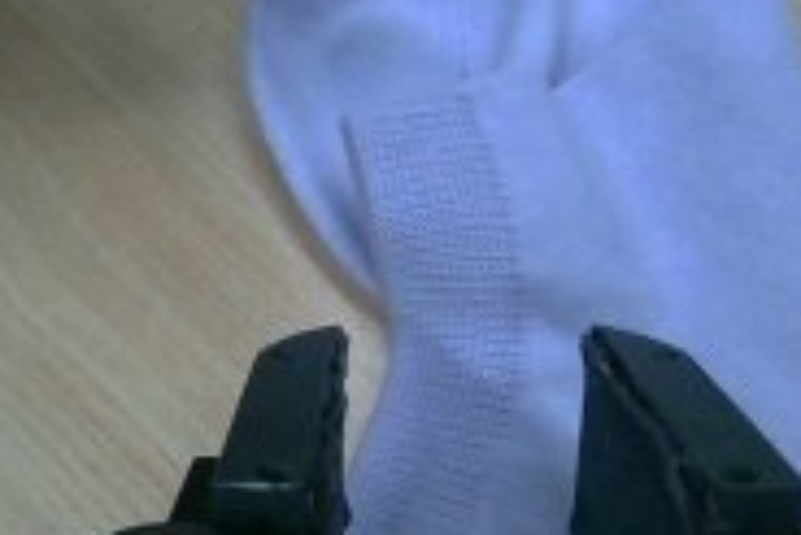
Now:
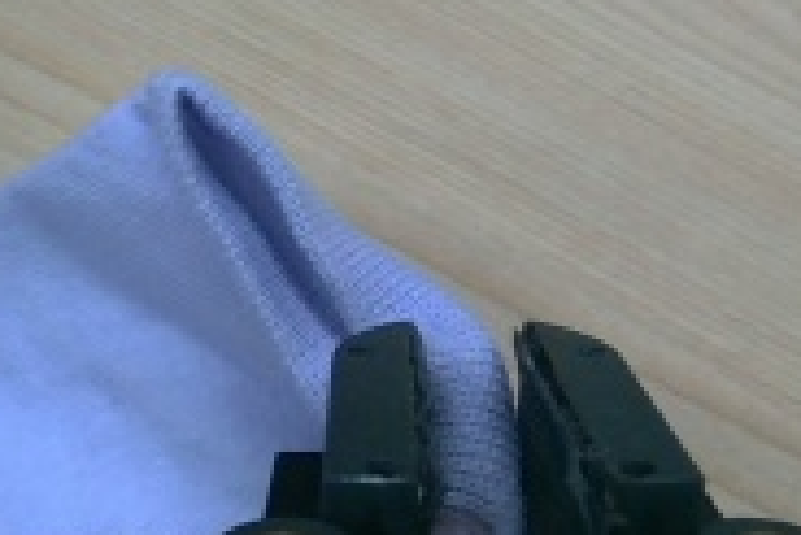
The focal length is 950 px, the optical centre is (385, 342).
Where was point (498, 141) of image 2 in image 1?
out of view
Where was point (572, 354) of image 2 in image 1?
on the gripper
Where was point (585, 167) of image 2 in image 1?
out of view
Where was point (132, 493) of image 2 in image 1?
out of view
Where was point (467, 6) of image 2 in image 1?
out of view
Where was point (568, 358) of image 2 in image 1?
on the gripper
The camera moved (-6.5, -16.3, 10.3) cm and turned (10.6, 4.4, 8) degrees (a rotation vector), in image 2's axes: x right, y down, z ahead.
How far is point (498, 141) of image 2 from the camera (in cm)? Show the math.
Match in image 1: out of view, so can't triangulate
Estimated depth: about 18.7 cm
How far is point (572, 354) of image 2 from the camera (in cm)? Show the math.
Match in image 1: it moves with the camera, so can't triangulate
Estimated depth: about 9.8 cm
